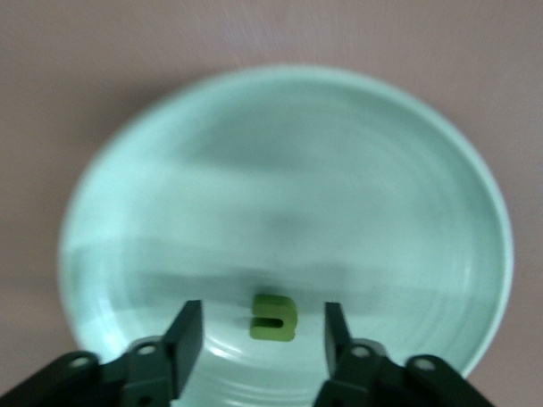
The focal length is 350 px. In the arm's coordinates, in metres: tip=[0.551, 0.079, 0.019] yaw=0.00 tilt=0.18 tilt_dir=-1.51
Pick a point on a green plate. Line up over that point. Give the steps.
Green plate: at (358, 184)
Spot straight below the gripper: (266, 303)
Offset right in the image ≈ 0.045 m
Offset up in the image ≈ 0.061 m
Image right, in the arm's axes = (cos(yaw), sin(yaw)) = (cos(0.00), sin(0.00)) = (1.000, 0.000)
Image up, in the arm's axes = (-sin(yaw), cos(yaw)) = (0.000, 1.000)
Move = offset right · image right + offset up · image up = 0.045 · (1.000, 0.000) + 0.061 · (0.000, 1.000) = (0.045, 0.061) m
Goal = tip + move = (0.551, 0.079) + (0.045, 0.061) = (0.596, 0.140) m
Length of the move = √(0.045² + 0.061²) = 0.076 m
Lined up before moving (within 0.02 m)? 0.076 ≥ 0.02, so no
